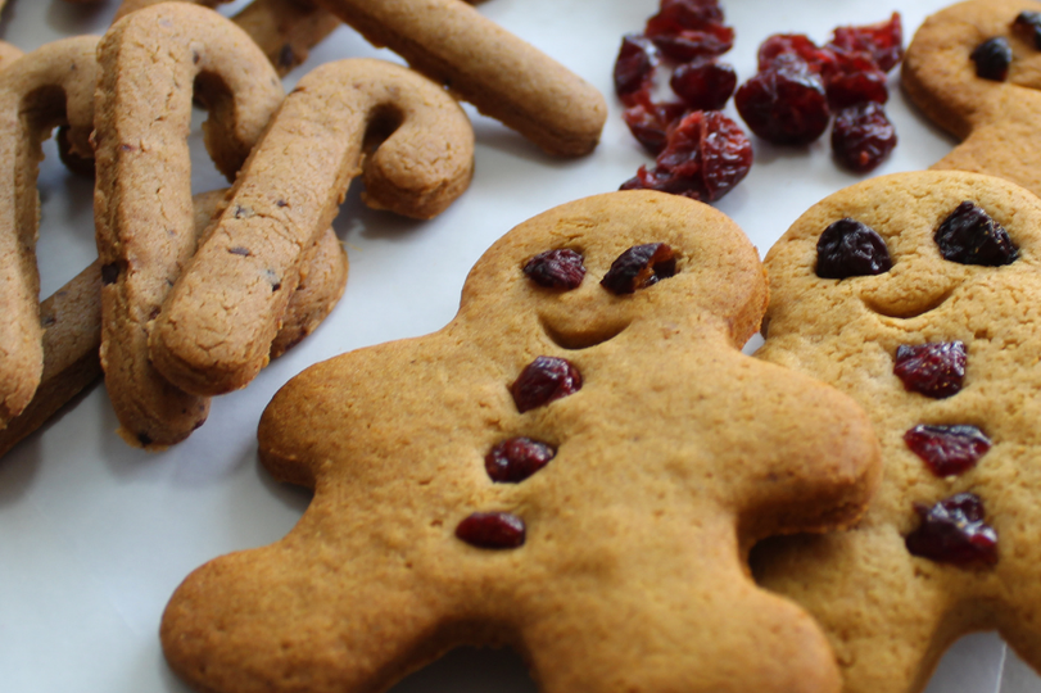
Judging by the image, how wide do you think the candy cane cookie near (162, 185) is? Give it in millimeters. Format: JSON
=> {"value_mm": 36}
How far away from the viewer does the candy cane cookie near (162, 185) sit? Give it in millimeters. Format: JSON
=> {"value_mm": 245}
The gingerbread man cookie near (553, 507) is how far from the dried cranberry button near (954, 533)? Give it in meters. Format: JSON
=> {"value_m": 0.051}
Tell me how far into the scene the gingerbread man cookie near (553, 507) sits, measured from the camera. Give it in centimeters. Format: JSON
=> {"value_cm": 21.7}
